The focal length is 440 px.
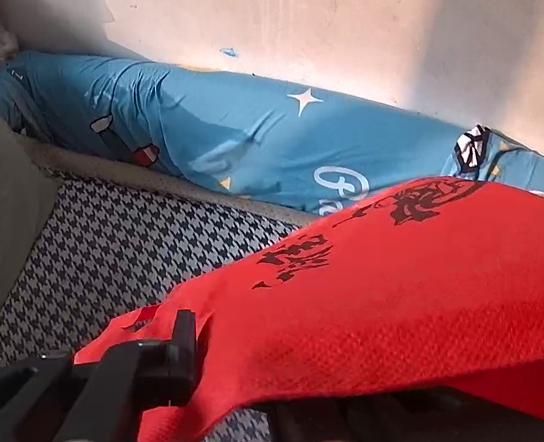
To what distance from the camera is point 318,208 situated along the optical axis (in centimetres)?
68.2

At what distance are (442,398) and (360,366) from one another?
0.77 inches

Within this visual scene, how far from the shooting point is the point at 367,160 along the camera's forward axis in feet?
2.04

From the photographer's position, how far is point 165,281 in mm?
616

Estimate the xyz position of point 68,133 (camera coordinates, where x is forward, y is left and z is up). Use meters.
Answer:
(0.702, 0.352, 0.155)

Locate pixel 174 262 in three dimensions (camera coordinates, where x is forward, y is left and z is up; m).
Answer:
(0.637, 0.143, -0.061)

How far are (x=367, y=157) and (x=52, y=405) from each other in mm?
587

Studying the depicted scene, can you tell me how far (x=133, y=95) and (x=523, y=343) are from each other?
66.8cm

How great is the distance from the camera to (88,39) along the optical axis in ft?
2.24

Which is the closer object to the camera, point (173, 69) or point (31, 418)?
point (31, 418)

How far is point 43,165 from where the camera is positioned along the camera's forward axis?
2.281 feet

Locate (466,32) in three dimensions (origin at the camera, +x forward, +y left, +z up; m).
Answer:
(0.517, -0.273, 0.250)

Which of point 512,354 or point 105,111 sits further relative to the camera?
point 105,111

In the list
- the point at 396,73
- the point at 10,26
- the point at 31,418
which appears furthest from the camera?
the point at 10,26

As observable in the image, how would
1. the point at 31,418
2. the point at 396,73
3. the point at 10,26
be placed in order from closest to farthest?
the point at 31,418 < the point at 396,73 < the point at 10,26

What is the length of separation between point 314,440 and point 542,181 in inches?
25.64

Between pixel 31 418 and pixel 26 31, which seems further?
pixel 26 31

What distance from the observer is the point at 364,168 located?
24.84 inches

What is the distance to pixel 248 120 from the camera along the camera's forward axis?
24.91 inches

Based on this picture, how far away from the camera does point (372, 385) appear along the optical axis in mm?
83

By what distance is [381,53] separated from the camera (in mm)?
584

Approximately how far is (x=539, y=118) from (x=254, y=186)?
0.47 metres

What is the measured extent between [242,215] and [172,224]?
0.11m
